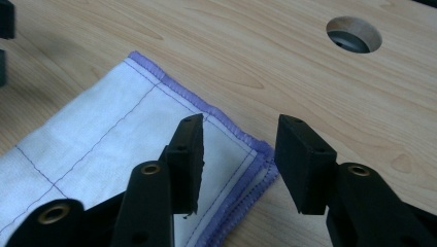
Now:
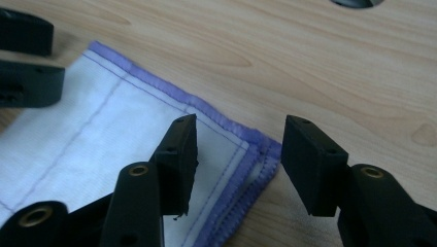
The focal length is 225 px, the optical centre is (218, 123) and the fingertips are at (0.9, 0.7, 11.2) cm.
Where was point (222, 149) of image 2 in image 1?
[235, 154]
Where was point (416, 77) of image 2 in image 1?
[399, 115]
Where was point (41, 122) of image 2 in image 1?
[83, 114]
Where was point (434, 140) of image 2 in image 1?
[409, 168]
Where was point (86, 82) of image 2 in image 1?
[124, 85]
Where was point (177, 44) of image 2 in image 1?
[202, 62]
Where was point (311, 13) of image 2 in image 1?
[317, 51]
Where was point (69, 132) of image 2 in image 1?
[106, 124]
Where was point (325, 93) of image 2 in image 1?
[323, 118]
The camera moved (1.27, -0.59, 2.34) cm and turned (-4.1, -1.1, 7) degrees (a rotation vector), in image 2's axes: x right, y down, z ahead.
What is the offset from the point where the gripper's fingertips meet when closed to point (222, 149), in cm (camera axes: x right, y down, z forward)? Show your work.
Match in image 1: (235, 154)
Lens distortion: small
With the camera's turn undone = (235, 154) rotated by (4.1, 1.1, -7) degrees = (242, 135)
Shift in x = 242 − 222 = 20 px
Pixels from centre = 242 − 218 = 24 px
Depth = (focal length × move right − pixels from centre × move ahead) / shift = (225 × 1.27 − 24 × 2.34) / 20 = (285.75 − 56.16) / 20 = 229.59 / 20 = 11.5 cm
Right of the camera = (x − centre x) × depth / focal length = (222 − 218) × 11.5 / 225 = 0.2 cm
Down from the camera = (y − centre y) × depth / focal length = (149 − 123) × 11.5 / 225 = 1.3 cm
Offset = (right, down, depth) − fingertips = (0.2, 1.3, 11.5) − (0.9, 0.7, 11.2) = (-0.7, 0.6, 0.3) cm
Between the fingers? yes
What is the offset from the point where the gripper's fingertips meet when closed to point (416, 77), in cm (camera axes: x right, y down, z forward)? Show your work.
Match in image 1: (399, 115)
Lens distortion: small, but the shift is too small to rely on once the turn is undone
Depth ≈ 13.7 cm
Right of the camera = (x − centre x) × depth / focal length = (416 − 218) × 13.7 / 225 = 12.1 cm
Down from the camera = (y − centre y) × depth / focal length = (77 − 123) × 13.7 / 225 = -2.8 cm
Offset = (right, down, depth) − fingertips = (12.1, -2.8, 13.7) − (0.9, 0.7, 11.2) = (11.2, -3.5, 2.5) cm
Between the fingers? no
